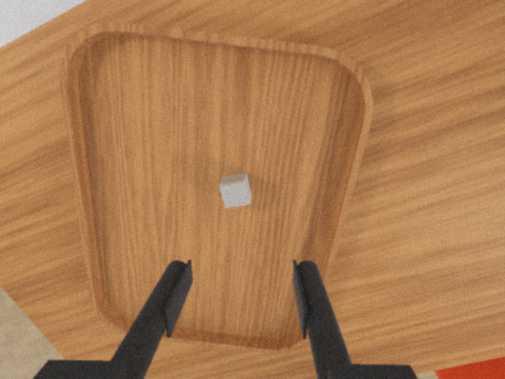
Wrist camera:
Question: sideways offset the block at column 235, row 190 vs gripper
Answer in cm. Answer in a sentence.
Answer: The left-right offset of the block at column 235, row 190 with respect to the end effector is 1.1 centimetres left.

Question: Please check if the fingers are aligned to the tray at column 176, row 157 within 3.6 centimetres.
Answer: no

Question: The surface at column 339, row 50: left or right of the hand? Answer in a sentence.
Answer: Aligning the TCP with the surface at column 339, row 50 requires a shift to the right.

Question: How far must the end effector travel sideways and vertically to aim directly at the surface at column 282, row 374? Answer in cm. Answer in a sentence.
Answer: In the wrist camera view, aligning the jaws with the surface at column 282, row 374 takes a move of 3.5 centimetres right and 21.4 centimetres down.

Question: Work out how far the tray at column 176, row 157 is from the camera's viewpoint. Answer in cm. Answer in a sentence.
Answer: The depth of the tray at column 176, row 157 is 22.5 centimetres.

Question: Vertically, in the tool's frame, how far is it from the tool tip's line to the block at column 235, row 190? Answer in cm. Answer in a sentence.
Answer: For the arm to point straight at the block at column 235, row 190, its up/down shift in the gripper's own frame is 1.6 centimetres up.

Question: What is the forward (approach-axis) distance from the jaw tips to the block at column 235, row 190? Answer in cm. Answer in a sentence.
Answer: The axial distance from the jaws to the block at column 235, row 190 is 8.5 centimetres.

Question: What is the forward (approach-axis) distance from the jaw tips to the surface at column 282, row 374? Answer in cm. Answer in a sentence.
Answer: Projected onto the approach axis, the distance from the fingertips to the surface at column 282, row 374 comes to 13.3 centimetres.

